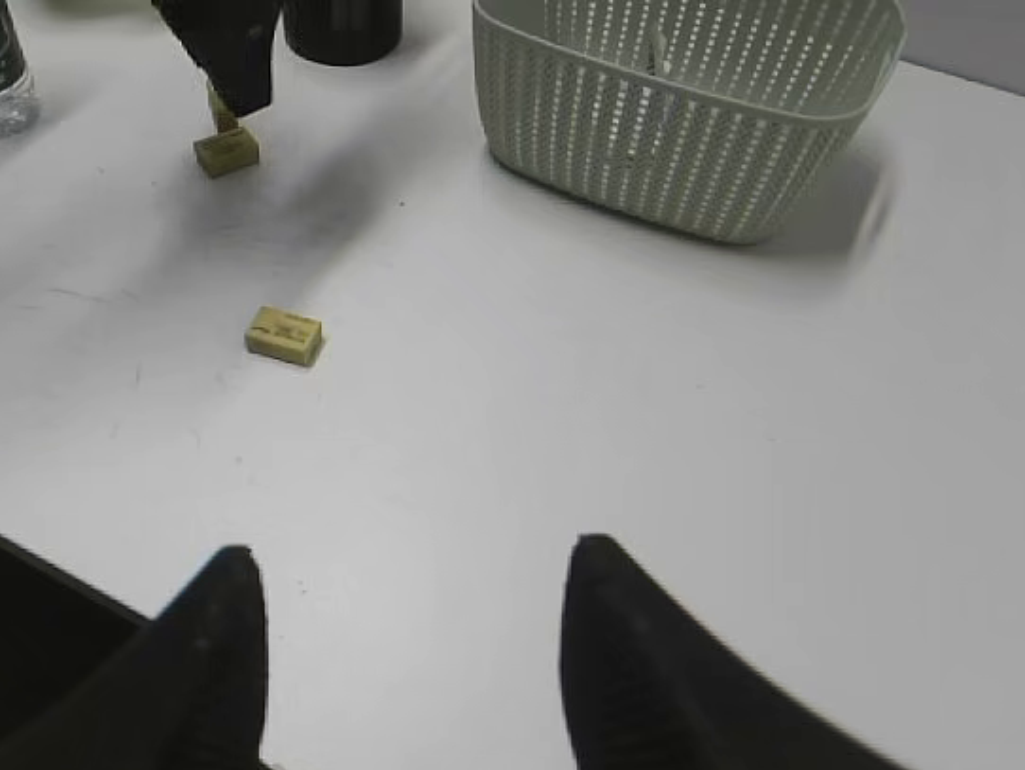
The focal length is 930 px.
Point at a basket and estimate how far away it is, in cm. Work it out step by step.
Position in the image: (691, 114)
Opposite edges: (483, 122), (861, 122)
Size in pixels = 861 - 483 = 378 px
Real size ≈ 19.0 cm
Depth = focal length · real size / size in pixels = 930 · 19.0 / 378 = 46.7 cm
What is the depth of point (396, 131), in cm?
55.4
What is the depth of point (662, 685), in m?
0.084
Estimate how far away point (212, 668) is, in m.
0.092
